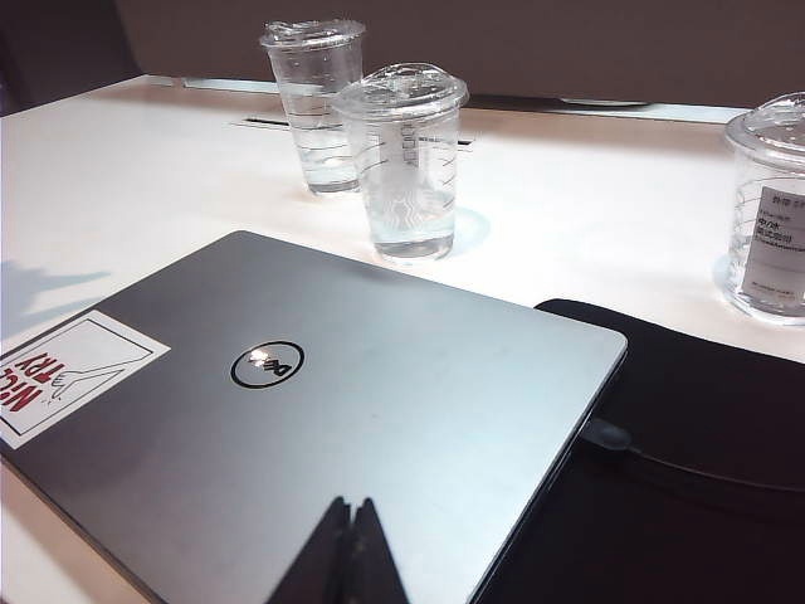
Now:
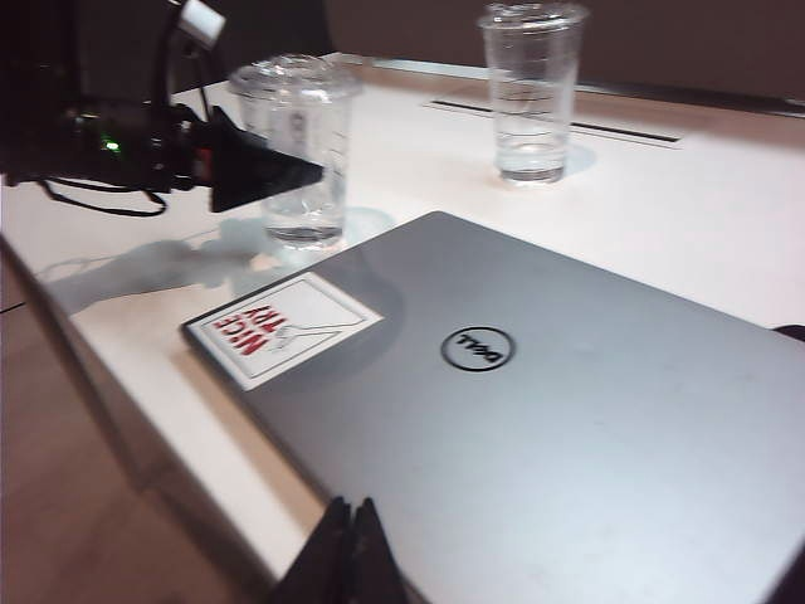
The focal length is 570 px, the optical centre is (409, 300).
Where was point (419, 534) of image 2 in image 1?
[192, 563]
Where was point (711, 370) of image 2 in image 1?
[476, 351]
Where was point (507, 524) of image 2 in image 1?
[281, 533]
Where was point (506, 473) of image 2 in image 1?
[285, 484]
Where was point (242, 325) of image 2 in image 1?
[13, 378]
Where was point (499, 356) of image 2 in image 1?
[289, 368]
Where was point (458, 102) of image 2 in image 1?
[272, 119]
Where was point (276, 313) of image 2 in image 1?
[53, 360]
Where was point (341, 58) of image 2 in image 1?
[149, 80]
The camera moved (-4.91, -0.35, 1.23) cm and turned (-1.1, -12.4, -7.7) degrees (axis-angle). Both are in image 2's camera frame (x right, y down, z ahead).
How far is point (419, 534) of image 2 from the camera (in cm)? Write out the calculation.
In image 1: (192, 563)
Lens distortion: small
With the camera's turn undone = (192, 563) rotated by (1.1, 12.4, 7.7) degrees = (296, 513)
Parallax in x = 296 - 419 = -123 px
Pixels from centre = 296 - 409 = -113 px
Depth = (focal length · move right - pixels from centre · move ahead) / parallax = (570 · (-4.91) - (-113) · 1.23) / (-123) = (-2798.7 - (-138.99)) / (-123) = -2659.71 / (-123) = 21.6 cm
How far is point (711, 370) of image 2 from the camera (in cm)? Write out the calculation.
In image 1: (476, 351)
Lens distortion: small
With the camera's turn undone = (476, 351) rotated by (1.1, 12.4, 7.7) degrees = (599, 360)
Parallax in x = 599 - 711 = -112 px
Pixels from centre = 599 - 409 = 190 px
Depth = (focal length · move right - pixels from centre · move ahead) / parallax = (570 · (-4.91) - 190 · 1.23) / (-112) = (-2798.7 - 233.7) / (-112) = -3032.4 / (-112) = 27.1 cm
